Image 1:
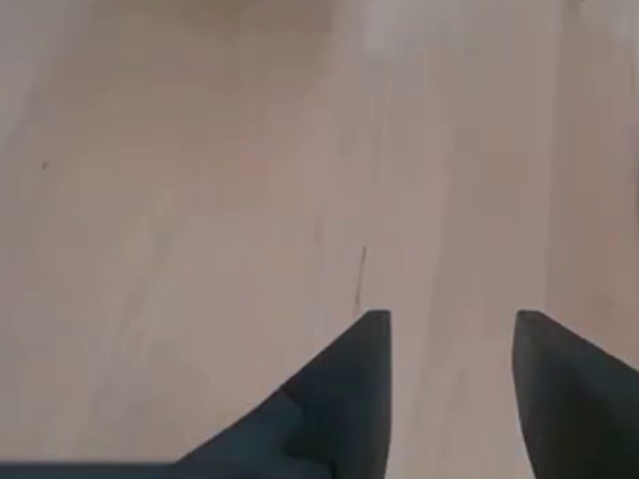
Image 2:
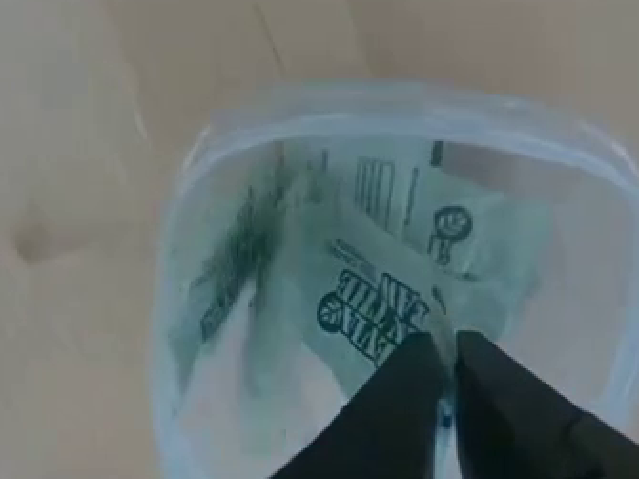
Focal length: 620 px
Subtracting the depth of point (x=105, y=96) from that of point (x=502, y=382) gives -5.9 centimetres.
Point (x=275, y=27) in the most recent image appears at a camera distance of 13.2 centimetres.
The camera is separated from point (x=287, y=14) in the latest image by 13.1 centimetres.
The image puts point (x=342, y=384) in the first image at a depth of 7.7 centimetres.
